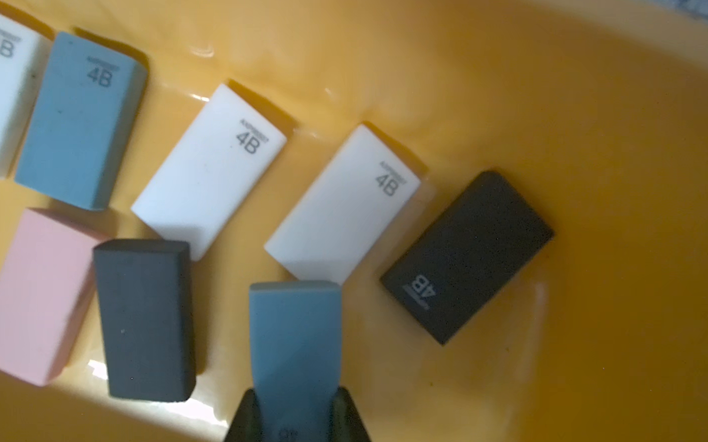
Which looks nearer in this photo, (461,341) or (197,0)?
(197,0)

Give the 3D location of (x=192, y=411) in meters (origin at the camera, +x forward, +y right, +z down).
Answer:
(0.105, -0.055, 0.060)

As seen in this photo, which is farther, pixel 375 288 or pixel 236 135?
pixel 375 288

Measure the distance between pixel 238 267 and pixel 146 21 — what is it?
7.1 centimetres

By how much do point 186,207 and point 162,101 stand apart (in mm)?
34

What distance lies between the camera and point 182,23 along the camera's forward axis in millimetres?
80

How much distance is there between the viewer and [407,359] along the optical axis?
118 mm

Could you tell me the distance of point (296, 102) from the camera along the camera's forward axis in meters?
0.101

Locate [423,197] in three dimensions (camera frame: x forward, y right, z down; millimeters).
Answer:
(113, 21, -7)

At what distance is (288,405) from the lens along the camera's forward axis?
8.5 centimetres

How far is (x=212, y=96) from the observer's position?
0.090 meters

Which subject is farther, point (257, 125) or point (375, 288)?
point (375, 288)

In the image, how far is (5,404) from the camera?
0.095m

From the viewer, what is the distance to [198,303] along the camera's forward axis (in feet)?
0.344

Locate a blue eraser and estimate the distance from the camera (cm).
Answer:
[294, 333], 8.5 cm

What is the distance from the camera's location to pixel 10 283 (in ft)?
0.276

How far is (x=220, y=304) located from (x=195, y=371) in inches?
0.81
